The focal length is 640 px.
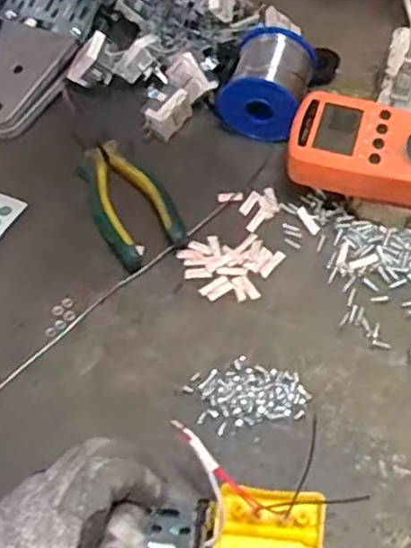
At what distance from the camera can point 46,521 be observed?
0.326 meters

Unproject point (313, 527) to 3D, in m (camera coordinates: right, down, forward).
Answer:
(0.061, 0.140, 0.371)

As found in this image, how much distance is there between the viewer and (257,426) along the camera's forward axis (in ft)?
1.359

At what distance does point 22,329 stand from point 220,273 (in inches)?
5.47

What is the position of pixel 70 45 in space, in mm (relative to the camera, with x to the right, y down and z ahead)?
(-113, -192, 534)

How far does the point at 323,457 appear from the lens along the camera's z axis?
40.6cm

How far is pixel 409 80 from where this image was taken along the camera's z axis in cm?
47.7

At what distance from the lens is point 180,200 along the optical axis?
0.482m

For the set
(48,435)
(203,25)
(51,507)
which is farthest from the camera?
(203,25)

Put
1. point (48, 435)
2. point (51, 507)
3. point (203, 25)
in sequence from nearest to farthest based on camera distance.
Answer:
point (51, 507) < point (48, 435) < point (203, 25)

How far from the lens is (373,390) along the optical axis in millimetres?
421

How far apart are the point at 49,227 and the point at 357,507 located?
0.286 meters

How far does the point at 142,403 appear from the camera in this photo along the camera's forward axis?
0.429 meters

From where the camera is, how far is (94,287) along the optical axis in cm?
46.3

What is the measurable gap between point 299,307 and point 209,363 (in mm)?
72

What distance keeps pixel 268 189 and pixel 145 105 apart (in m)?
0.121

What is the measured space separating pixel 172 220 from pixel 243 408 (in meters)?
0.138

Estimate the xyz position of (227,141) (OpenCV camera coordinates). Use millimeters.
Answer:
(18, -109, 522)

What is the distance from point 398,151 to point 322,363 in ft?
0.500

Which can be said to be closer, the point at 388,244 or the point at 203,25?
the point at 388,244

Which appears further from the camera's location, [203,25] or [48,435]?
[203,25]

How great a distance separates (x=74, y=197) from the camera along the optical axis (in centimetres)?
49.9
